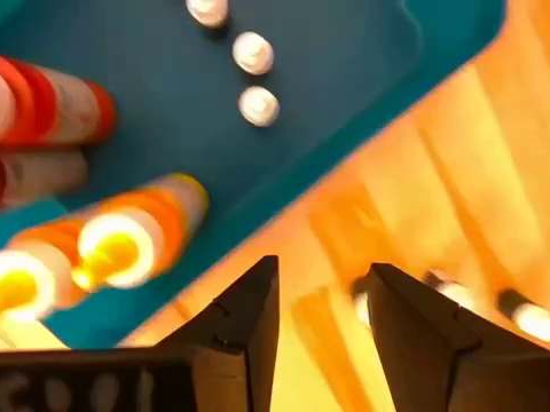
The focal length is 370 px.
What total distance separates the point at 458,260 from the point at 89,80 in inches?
10.05

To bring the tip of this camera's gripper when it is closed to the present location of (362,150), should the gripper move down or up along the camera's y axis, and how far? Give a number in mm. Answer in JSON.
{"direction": "up", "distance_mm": 55}

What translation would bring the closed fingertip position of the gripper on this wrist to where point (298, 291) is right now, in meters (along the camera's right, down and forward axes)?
(0.000, 0.036, 0.136)

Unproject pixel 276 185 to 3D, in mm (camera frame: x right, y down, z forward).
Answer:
(1, -12, 229)

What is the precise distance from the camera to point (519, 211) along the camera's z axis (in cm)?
23.5

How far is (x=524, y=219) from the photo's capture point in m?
0.24

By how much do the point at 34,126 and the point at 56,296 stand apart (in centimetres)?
7.1

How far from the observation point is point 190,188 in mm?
208

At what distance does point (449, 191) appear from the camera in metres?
0.23

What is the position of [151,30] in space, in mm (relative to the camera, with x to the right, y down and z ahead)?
(-70, -100, 214)

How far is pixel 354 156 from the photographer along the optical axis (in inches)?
8.98

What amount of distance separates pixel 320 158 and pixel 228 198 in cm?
6.2

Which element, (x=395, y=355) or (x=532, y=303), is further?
(x=532, y=303)

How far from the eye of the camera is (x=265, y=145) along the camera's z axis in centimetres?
22.6

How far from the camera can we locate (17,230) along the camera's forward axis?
235 mm

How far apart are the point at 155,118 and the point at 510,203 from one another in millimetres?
230

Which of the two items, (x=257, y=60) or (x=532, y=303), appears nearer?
(x=257, y=60)

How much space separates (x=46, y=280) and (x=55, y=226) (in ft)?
0.09

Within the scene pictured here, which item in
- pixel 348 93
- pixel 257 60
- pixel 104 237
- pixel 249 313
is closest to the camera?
pixel 249 313

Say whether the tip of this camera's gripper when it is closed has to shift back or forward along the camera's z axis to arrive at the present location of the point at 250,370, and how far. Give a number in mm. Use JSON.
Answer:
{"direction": "back", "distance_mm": 47}

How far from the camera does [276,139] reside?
8.87 inches

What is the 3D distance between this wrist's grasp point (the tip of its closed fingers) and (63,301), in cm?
10.7

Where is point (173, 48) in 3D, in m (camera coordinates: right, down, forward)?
(-0.058, -0.090, 0.216)

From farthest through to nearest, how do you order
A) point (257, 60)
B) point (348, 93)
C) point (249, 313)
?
point (348, 93) → point (257, 60) → point (249, 313)

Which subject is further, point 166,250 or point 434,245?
point 434,245

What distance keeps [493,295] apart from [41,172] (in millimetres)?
281

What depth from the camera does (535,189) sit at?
0.761ft
